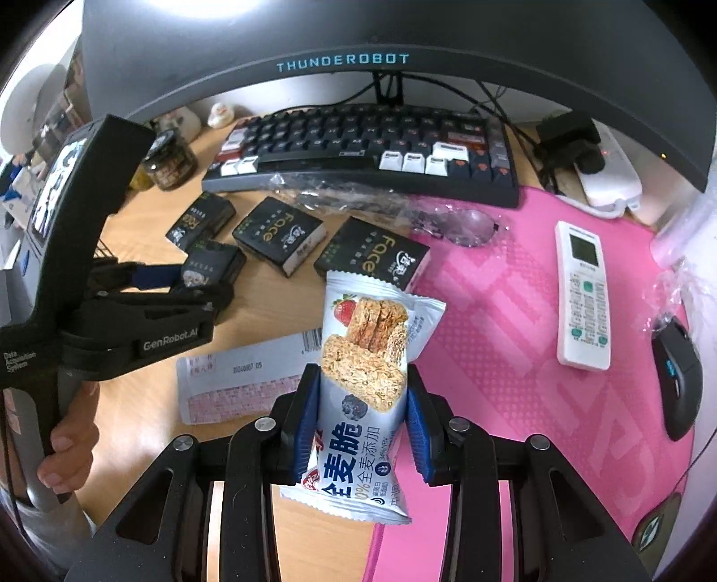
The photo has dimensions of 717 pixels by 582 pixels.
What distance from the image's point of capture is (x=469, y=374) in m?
0.155

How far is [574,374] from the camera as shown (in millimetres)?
142

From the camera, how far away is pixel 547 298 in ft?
0.547

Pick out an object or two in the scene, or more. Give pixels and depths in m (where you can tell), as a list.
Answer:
- mouse (679, 376)
- remote (582, 295): 0.144 m
- white envelope (242, 380): 0.163 m
- pink mat (493, 313): 0.168 m
- white cereal-bar snack packet (365, 385): 0.104 m

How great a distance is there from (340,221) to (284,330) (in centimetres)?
9.7

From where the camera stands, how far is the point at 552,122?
0.675 feet

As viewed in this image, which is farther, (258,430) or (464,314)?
(464,314)

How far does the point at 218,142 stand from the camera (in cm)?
31.3

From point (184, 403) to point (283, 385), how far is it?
0.278 feet

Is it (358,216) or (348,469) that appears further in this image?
(358,216)

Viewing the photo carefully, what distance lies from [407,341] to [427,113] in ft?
0.768

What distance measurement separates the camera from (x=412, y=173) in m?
0.202

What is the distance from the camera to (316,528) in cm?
12.7

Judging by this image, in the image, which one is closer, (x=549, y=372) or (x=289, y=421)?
(x=289, y=421)

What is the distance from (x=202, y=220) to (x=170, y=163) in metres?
0.132

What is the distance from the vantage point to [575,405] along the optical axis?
0.437 feet

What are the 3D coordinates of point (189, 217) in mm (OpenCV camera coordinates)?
(-157, -78, 217)

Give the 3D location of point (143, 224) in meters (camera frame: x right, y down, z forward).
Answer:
(-0.270, -0.097, 0.262)
